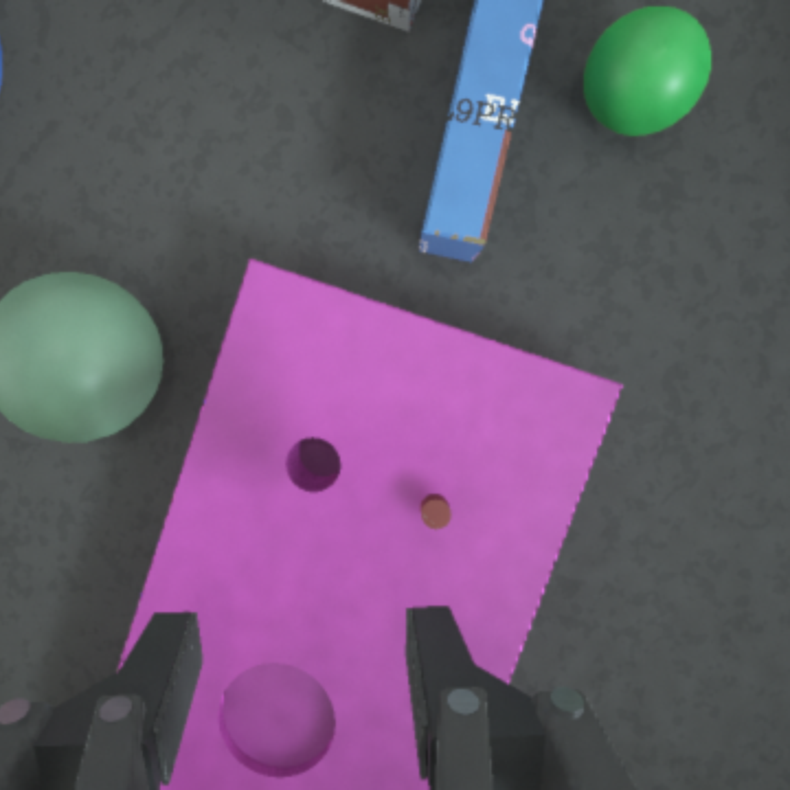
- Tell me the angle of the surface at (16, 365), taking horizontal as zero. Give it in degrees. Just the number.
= 8
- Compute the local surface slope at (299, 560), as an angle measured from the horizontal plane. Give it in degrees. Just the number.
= 0
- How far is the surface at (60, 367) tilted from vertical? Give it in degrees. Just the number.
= 69
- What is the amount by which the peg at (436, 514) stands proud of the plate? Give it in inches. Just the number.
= 0.3
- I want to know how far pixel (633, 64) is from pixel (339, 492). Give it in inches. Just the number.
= 4.7
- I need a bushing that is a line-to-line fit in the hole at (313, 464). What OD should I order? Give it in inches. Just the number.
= 0.5
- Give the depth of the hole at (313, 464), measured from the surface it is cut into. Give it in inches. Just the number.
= 0.8
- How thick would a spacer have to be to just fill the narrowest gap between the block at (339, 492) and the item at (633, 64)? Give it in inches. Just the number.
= 2.3
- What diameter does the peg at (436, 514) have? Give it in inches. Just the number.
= 0.3
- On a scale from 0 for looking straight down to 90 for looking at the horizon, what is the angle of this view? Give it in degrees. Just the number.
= 4
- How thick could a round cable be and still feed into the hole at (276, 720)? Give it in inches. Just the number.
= 1.2
